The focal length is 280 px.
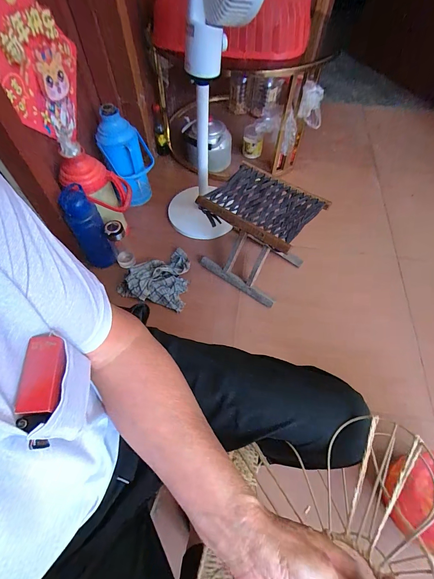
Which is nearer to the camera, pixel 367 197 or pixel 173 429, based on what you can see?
pixel 173 429

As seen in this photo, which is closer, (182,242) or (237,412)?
(237,412)

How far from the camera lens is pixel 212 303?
1.037m

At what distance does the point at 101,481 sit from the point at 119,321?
179mm

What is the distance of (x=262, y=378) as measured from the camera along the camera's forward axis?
0.410m

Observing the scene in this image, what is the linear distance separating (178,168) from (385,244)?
0.987 metres

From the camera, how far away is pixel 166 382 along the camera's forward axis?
322 mm

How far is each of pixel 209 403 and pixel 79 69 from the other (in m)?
1.153

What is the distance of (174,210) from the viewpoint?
1.175 meters

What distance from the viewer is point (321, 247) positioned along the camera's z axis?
1128 millimetres

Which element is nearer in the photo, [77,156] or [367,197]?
[77,156]

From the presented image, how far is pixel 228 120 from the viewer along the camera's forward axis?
1616 mm

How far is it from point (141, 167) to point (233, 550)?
1.133 meters

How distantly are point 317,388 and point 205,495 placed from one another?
0.697 ft

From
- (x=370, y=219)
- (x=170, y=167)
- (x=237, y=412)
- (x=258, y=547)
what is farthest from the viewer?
(x=170, y=167)

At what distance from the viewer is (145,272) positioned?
3.258 feet

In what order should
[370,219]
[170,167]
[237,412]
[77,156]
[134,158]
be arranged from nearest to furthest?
[237,412]
[77,156]
[134,158]
[370,219]
[170,167]

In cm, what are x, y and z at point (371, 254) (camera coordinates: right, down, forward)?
(60.6, -13.7, 110.6)

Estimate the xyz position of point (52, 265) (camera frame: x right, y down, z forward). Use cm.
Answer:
(-13.4, -2.0, 23.0)

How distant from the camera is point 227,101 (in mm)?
1547

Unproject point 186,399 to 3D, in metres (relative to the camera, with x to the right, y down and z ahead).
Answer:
(-0.035, 0.128, 0.326)

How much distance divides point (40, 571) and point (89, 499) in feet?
0.201

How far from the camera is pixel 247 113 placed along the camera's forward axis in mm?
1491
